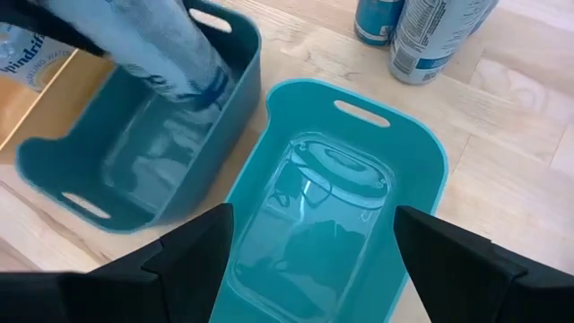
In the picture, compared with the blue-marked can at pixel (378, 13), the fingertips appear lower.
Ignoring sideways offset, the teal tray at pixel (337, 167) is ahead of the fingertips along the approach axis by 16.8 cm.
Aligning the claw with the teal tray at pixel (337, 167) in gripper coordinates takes 3.7 cm to the right and 4.7 cm down.
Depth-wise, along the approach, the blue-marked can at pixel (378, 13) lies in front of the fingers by 20.2 cm.
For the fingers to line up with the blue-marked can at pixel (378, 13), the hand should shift 7.2 cm to the right.
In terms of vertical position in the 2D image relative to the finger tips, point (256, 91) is further up.
